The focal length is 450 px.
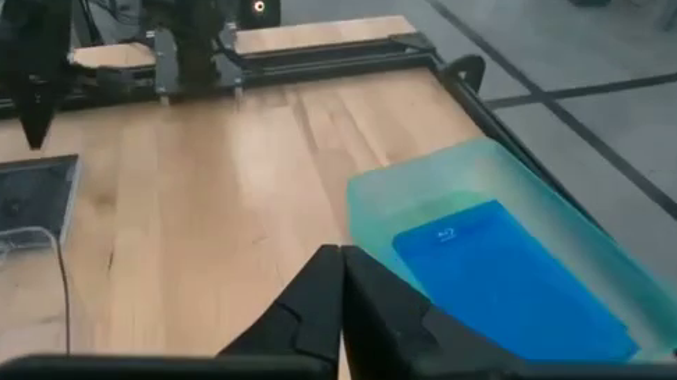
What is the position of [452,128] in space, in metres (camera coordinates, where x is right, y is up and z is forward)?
(0.154, 0.084, 0.633)

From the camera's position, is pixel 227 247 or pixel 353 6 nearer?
pixel 227 247

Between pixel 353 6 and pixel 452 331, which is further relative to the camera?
pixel 353 6

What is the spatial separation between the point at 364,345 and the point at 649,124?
263.8 centimetres

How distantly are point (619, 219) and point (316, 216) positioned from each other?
1677 millimetres

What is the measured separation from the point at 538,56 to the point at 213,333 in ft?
9.047

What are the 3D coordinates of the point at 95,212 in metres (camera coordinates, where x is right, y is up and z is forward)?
(-0.273, -0.025, 0.477)

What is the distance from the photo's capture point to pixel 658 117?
7.543ft

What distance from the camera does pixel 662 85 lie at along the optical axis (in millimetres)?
2515

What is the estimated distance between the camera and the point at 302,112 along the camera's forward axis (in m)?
0.639

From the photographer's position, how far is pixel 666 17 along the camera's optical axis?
10.035 ft

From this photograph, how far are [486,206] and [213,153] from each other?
1.093ft

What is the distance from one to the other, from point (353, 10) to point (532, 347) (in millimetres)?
2878

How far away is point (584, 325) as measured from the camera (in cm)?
41.7

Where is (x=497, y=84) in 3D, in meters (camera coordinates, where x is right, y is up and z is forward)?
(0.825, 0.553, 2.431)

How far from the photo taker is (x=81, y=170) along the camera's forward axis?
52.1cm

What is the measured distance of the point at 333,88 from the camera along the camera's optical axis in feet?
2.254

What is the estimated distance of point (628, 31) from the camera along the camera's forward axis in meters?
2.976

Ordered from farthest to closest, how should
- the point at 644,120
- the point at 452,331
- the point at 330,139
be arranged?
the point at 644,120, the point at 330,139, the point at 452,331

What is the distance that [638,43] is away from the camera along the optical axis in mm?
2857

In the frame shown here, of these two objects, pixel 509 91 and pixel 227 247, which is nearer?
pixel 227 247

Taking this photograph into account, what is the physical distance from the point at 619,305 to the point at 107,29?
2.322 metres

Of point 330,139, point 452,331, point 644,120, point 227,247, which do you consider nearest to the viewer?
point 452,331
